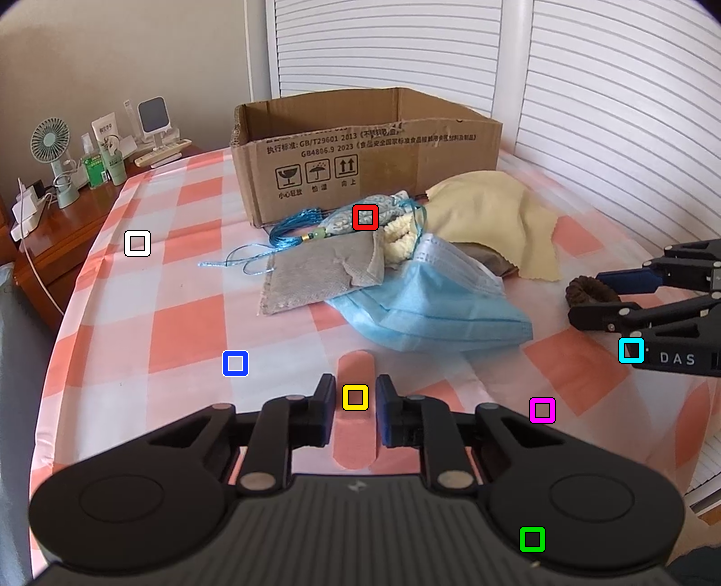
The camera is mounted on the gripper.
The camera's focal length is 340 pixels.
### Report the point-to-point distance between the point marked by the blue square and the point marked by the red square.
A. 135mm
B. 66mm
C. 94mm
A

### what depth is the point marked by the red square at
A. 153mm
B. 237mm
B

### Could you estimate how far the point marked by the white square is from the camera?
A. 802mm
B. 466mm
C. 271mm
C

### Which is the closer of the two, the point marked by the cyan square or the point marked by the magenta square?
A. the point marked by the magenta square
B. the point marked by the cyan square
B

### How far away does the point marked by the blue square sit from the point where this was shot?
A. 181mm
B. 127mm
A

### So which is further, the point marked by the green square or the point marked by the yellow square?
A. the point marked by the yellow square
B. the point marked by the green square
A

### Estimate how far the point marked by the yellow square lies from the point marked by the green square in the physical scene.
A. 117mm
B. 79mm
A

